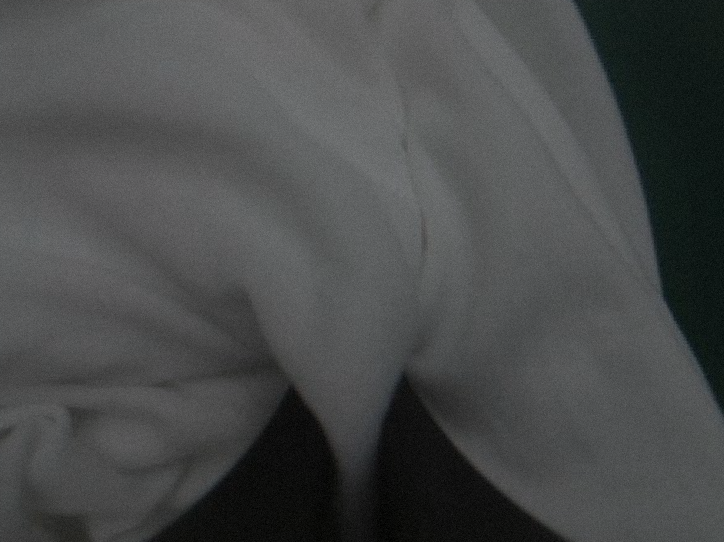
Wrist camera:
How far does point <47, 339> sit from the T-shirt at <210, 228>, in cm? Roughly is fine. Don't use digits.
Four centimetres.
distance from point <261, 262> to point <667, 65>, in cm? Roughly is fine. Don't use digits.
Eleven centimetres.
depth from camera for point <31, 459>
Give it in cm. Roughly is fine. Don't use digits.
Thirteen centimetres.
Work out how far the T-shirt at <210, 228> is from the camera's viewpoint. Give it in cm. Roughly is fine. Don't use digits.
Twelve centimetres.
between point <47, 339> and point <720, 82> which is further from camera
Point <720, 82>.
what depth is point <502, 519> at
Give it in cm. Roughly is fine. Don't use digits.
Seven centimetres.
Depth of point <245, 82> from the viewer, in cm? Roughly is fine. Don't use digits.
Twelve centimetres.
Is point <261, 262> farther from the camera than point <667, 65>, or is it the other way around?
Point <667, 65>.
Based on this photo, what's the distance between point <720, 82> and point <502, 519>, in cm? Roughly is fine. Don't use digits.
Thirteen centimetres.
